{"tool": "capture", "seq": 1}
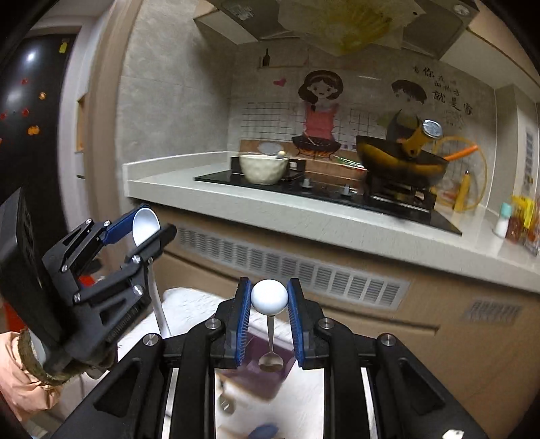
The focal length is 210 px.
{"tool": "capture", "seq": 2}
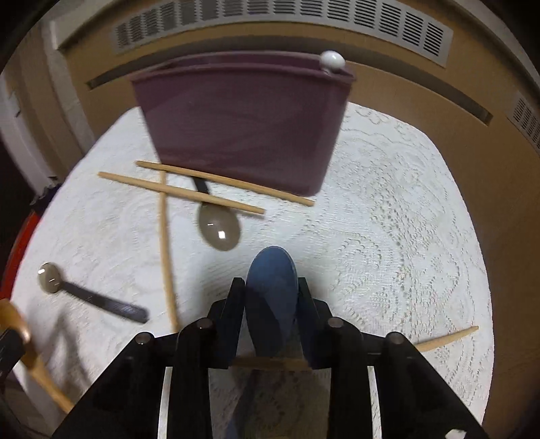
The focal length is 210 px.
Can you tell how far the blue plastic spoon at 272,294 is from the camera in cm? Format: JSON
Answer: {"value_cm": 10.6}
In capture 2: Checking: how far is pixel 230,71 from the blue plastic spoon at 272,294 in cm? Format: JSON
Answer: {"value_cm": 13.8}
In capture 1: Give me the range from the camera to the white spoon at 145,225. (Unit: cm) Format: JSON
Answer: {"value_cm": 17.5}
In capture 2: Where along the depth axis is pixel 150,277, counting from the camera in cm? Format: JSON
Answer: {"value_cm": 13.8}
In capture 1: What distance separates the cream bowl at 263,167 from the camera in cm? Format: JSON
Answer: {"value_cm": 46.1}
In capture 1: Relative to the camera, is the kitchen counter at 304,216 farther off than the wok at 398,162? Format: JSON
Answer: {"value": false}
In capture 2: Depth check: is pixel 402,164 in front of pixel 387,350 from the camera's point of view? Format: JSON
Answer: {"value": false}
